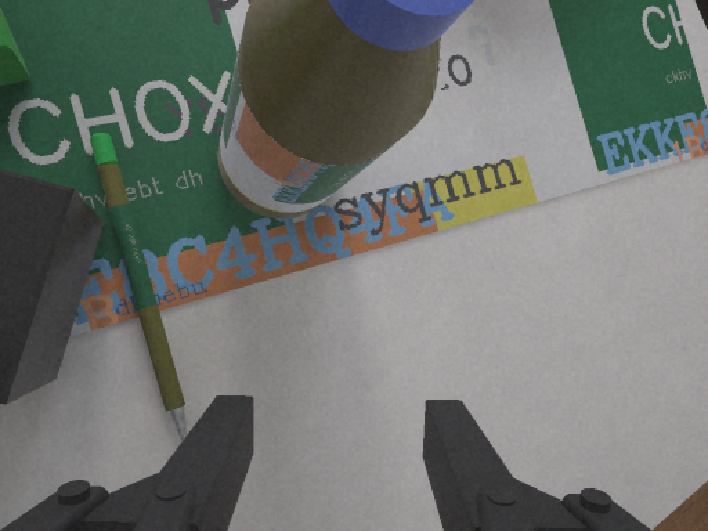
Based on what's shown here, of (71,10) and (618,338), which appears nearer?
(71,10)

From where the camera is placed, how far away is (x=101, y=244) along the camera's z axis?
0.204 metres

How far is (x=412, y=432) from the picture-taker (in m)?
0.239

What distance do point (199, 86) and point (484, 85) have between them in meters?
0.139

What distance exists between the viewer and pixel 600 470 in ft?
0.880

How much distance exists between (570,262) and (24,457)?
258 mm

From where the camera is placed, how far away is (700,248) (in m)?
0.303

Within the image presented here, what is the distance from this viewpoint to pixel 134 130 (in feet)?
0.695

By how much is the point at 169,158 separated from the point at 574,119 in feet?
0.682

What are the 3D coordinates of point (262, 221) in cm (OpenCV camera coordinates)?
(-3.9, -1.9, 22.5)

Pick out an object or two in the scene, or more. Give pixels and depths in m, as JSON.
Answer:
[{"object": "bottle", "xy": [325, 94], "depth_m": 0.118}, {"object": "pen", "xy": [140, 280], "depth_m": 0.200}]

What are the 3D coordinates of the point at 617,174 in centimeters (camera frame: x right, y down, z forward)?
(14.4, -5.0, 28.7)

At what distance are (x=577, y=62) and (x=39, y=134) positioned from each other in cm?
26.3

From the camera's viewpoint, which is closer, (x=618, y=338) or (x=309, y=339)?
(x=309, y=339)

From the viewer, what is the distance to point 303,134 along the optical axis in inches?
5.07

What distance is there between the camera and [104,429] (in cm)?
20.0

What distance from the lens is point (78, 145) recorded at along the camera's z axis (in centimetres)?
20.5

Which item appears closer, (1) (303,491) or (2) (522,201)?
(1) (303,491)
